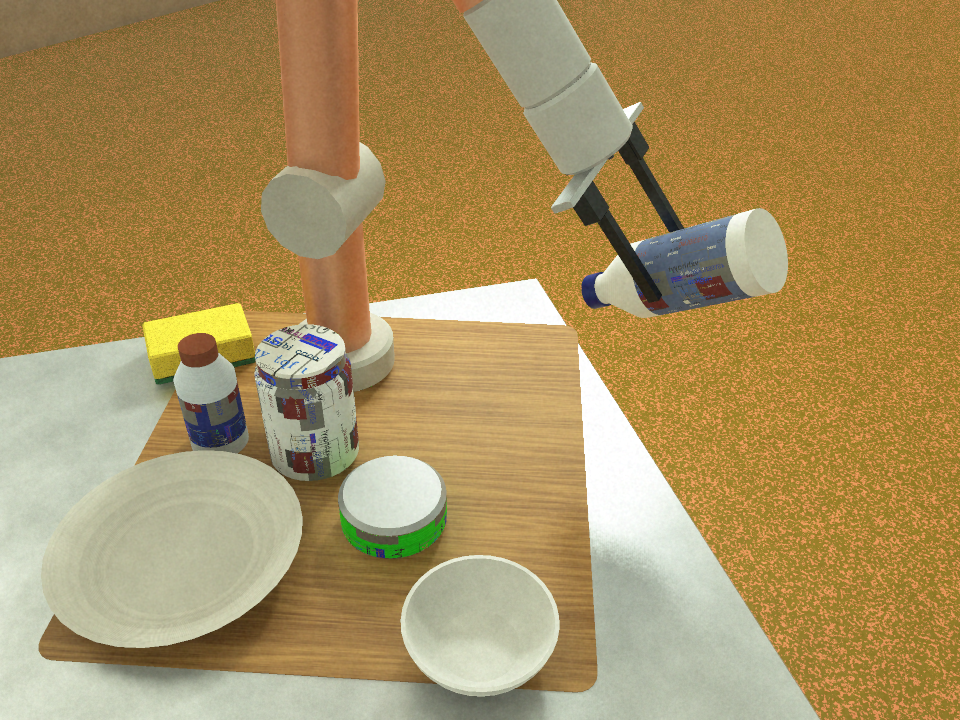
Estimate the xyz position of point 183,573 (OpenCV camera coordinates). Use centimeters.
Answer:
(-22.3, 16.0, 62.4)

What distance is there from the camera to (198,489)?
68.5cm

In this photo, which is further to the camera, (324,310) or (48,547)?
(324,310)

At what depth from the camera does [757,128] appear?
9.397 ft

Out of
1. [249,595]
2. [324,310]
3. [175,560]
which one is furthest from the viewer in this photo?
[324,310]

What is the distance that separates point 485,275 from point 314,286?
1363mm

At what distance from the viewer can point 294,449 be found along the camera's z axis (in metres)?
0.68

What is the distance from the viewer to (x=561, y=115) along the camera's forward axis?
575 millimetres

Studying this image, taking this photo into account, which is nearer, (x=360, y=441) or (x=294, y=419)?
(x=294, y=419)

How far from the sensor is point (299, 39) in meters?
0.61

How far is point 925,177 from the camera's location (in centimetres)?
257.6

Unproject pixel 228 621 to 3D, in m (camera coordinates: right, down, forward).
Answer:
(-0.172, 0.179, 0.569)

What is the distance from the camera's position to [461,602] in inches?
23.70

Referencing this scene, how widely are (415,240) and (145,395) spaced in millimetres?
1483

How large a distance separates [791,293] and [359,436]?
158.1cm

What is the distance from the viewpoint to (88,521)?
64.6cm

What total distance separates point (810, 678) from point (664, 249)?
881 mm
